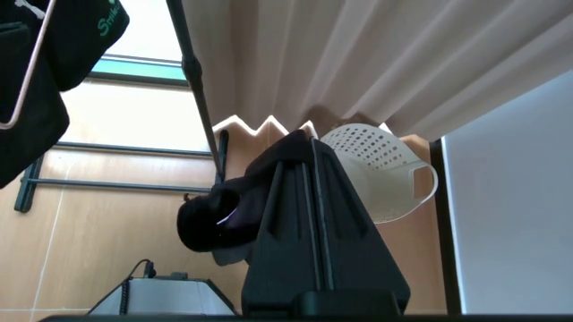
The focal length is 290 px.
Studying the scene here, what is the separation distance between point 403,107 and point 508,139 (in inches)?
15.70

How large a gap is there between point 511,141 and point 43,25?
139.1 cm

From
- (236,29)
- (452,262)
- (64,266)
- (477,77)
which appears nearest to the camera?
(236,29)

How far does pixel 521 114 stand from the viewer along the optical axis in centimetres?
103.7

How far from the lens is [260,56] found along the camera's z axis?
0.845 meters

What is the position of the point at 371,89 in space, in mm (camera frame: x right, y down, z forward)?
(279, -236, 947)

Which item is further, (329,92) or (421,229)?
(421,229)

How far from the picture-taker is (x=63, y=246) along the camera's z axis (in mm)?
1123

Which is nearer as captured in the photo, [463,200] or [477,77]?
[477,77]

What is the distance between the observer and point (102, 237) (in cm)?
115.5

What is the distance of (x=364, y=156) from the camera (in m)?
1.330

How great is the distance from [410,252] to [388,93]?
791 millimetres

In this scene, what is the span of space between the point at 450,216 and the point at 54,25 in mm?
1535

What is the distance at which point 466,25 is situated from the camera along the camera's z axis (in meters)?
0.701

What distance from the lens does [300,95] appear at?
3.513ft

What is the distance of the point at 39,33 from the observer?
493 mm

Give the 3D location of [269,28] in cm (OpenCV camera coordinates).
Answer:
(-4.5, -35.4, 76.3)

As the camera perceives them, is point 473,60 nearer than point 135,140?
Yes

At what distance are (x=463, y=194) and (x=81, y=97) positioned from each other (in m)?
1.752

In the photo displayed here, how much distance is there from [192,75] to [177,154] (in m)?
0.837

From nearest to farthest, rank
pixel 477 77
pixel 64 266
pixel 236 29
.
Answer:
pixel 236 29 < pixel 477 77 < pixel 64 266

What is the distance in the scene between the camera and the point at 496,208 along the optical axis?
3.653 ft

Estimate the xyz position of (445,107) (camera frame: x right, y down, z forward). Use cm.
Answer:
(63.9, -21.7, 115.6)
